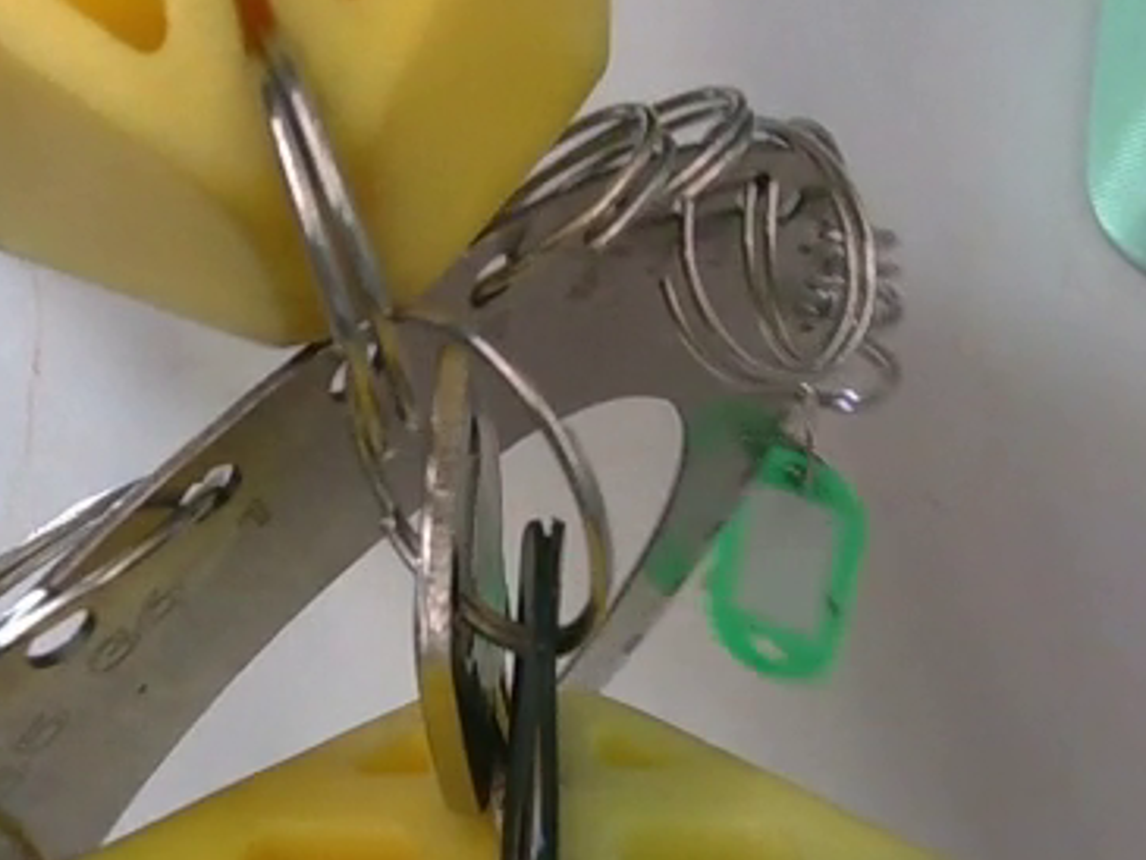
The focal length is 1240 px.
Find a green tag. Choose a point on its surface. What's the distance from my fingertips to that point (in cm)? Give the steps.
Where the fingertips would meet: at (517, 761), depth ≈ 9.4 cm
Green tag: at (789, 641), depth ≈ 27.7 cm
Ahead = object depth − fingertip depth = 27.7 − 9.4 = 18.3 cm
Right of the fingertips ≈ 6.4 cm
Down from the fingertips ≈ 3.9 cm
Total distance = √(ahead² + right² + down²) = √(18.3² + 6.4² + 3.9²) = 19.8 cm
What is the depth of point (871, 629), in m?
0.285
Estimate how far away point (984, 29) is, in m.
0.421
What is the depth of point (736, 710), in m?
0.271
